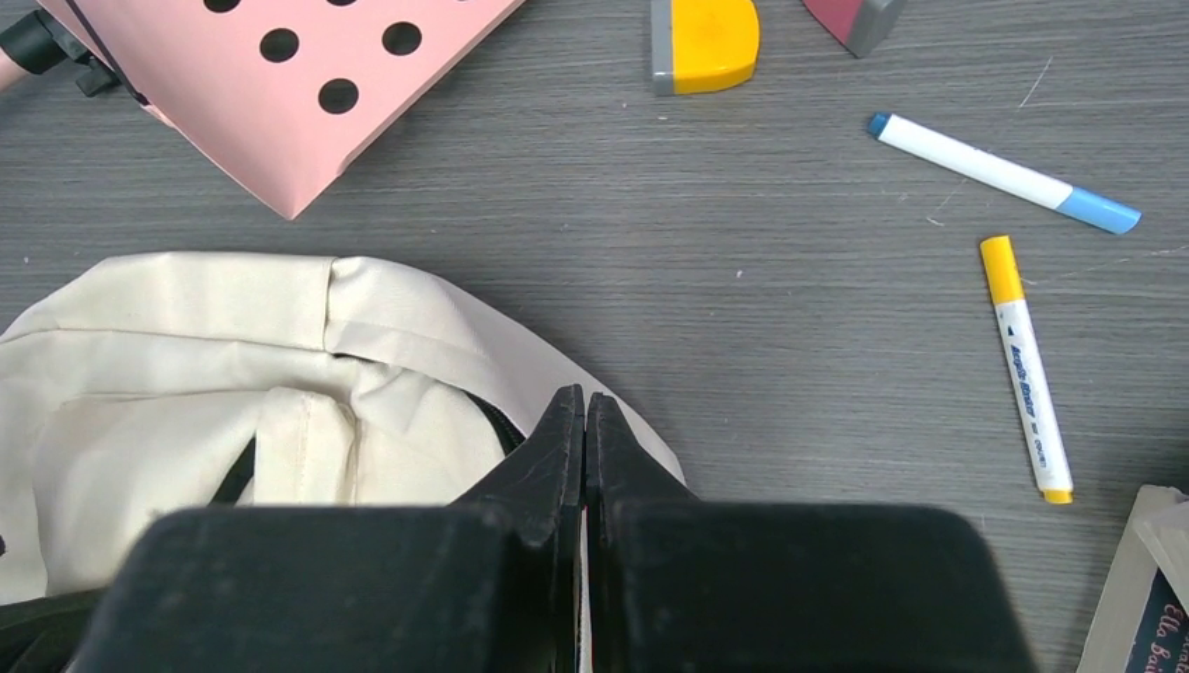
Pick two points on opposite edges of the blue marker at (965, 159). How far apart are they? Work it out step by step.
Actual size ≈ 12.4 cm
Edges: (870, 122), (1134, 226)
Size in pixels = √((1134 − 870)² + (226 − 122)²) = 284 px
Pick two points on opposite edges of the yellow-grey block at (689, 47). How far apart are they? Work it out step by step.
Actual size ≈ 5.2 cm
Edges: (651, 47), (759, 47)
Size in pixels = 759 − 651 = 108 px
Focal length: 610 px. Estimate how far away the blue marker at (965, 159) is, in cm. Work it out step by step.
Depth = focal length × actual size / size in pixels = 610 × 12.4 / 284 = 26.6 cm
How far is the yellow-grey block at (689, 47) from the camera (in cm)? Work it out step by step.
Depth = focal length × actual size / size in pixels = 610 × 5.2 / 108 = 29.4 cm
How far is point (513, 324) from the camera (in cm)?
28.0
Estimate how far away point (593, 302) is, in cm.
31.6
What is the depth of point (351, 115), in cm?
29.0
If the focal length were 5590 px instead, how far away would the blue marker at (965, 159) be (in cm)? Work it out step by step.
Depth = focal length × actual size / size in pixels = 5590 × 12.4 / 284 = 244.1 cm
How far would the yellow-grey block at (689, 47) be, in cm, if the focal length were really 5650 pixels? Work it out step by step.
Depth = focal length × actual size / size in pixels = 5650 × 5.2 / 108 = 272.0 cm
